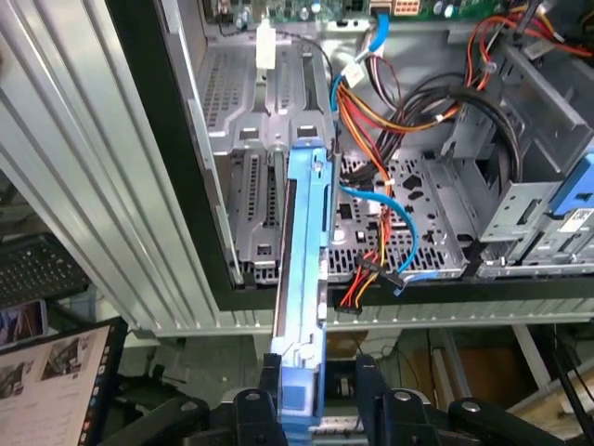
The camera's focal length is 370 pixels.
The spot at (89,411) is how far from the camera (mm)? around 616 mm
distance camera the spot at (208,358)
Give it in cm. around 273.1 cm
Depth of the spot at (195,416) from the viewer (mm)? around 99 mm
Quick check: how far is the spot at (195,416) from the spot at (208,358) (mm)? around 2860 mm
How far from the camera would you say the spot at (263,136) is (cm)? around 22.4 cm
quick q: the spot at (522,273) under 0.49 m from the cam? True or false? true
